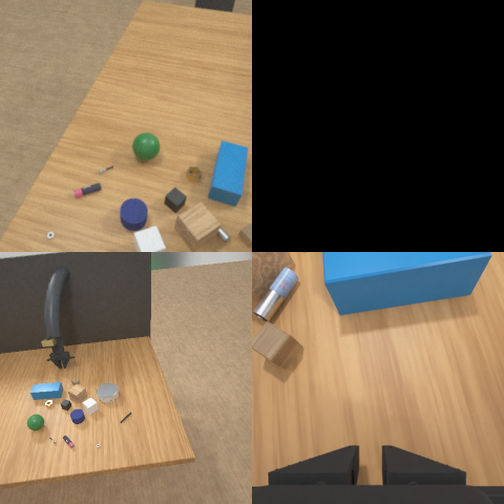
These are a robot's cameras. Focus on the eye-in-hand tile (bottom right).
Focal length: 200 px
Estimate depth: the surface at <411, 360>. I'd estimate 0.162 m.
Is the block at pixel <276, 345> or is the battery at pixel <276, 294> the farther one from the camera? The battery is farther.
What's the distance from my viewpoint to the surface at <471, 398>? 0.150 m or so.
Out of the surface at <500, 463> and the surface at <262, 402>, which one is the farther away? Farther: the surface at <262, 402>
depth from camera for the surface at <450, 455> Roughly 0.142 m.
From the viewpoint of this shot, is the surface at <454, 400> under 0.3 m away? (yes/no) Yes.
